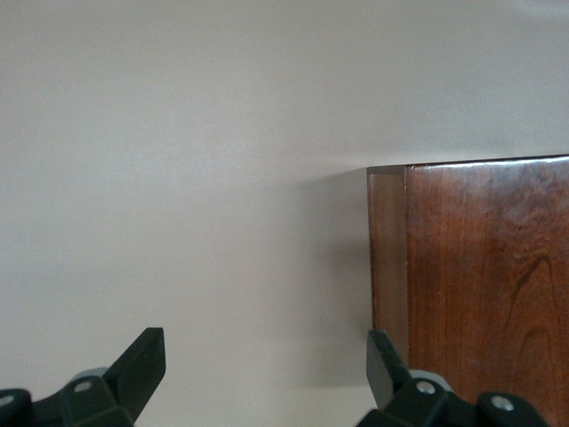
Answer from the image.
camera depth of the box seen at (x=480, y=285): 41 centimetres.
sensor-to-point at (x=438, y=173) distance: 39 centimetres.
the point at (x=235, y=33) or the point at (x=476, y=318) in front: The point at (x=476, y=318).
